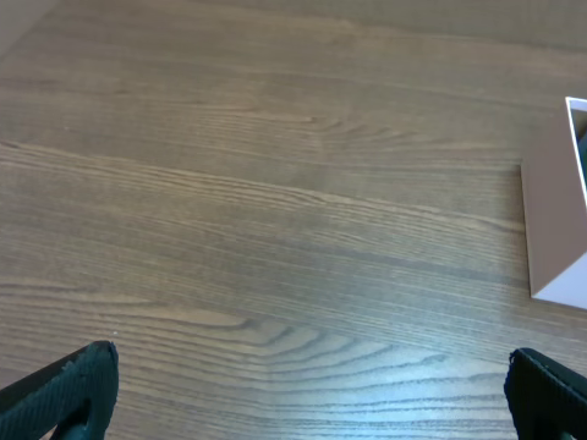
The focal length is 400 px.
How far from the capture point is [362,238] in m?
0.417

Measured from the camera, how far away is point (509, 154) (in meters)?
0.485

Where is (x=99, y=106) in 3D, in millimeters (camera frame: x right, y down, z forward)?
(-254, -149, 537)

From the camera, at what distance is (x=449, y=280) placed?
15.29 inches

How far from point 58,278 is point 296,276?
23.1cm

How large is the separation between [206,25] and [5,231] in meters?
0.425

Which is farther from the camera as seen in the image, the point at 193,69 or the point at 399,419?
the point at 193,69

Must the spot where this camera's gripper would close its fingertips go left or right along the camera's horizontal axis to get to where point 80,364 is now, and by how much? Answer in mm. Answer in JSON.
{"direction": "left", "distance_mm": 48}

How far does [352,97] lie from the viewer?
1.791ft

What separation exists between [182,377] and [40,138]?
1.171 feet

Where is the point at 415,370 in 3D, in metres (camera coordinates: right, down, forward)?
(0.107, 0.132, 0.340)

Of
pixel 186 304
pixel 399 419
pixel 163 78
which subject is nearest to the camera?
pixel 399 419

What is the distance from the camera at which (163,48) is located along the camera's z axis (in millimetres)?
612

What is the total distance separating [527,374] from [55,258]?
0.434 m

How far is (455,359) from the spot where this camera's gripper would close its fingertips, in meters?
0.300

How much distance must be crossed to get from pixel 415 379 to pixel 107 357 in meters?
0.304

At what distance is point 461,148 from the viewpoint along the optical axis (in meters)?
0.490

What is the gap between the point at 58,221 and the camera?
0.433 meters

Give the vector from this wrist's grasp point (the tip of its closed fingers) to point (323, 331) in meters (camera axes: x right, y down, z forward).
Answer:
(0.023, 0.068, 0.267)

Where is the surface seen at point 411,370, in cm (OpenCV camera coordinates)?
(10.4, 13.2, 34.0)

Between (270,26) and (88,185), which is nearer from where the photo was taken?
(88,185)

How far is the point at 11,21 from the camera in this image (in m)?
0.607

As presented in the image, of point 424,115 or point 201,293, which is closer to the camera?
point 201,293

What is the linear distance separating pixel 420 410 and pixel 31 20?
0.765 meters

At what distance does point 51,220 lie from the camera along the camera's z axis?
0.434 metres

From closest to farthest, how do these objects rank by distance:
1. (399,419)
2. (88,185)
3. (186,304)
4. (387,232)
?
(399,419) < (186,304) < (387,232) < (88,185)

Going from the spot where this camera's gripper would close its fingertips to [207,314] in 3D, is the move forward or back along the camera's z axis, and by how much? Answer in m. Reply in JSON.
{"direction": "forward", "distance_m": 0.278}
